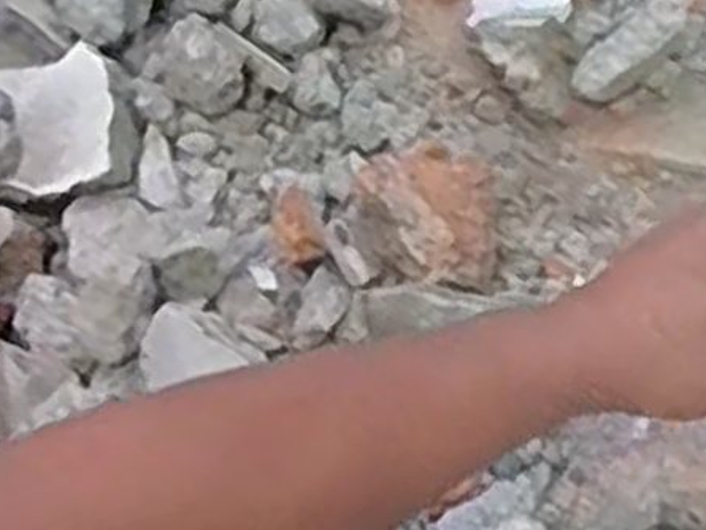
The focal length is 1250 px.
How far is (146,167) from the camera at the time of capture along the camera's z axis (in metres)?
0.795

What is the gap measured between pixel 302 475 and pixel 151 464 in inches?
2.04

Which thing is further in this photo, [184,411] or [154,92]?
[154,92]

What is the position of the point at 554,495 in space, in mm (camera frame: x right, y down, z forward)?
(117, 134, 723)

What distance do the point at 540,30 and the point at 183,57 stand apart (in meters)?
0.223

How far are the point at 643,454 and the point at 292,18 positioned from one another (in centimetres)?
35.3

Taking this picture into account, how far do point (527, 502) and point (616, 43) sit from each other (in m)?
0.317

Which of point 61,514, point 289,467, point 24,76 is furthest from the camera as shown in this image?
point 24,76

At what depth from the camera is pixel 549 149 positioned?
82.3 cm

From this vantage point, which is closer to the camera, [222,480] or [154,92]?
[222,480]

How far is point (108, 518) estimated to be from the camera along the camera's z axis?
355 mm

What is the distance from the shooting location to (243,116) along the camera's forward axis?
0.821 metres

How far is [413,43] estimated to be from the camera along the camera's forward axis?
0.852 metres

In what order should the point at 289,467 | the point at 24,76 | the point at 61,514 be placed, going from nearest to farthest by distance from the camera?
the point at 61,514
the point at 289,467
the point at 24,76

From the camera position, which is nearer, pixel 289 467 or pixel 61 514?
pixel 61 514

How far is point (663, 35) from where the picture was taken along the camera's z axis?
2.661 ft

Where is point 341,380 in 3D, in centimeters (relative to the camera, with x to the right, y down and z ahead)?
(-0.3, 3.8, 41.9)

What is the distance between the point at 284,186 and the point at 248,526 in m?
0.415

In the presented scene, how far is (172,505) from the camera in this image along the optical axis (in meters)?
0.368

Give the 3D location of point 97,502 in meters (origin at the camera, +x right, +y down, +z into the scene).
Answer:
(-0.070, 0.065, 0.354)

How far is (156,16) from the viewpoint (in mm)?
826

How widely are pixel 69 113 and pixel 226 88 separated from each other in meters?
0.099

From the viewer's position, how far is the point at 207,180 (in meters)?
0.795
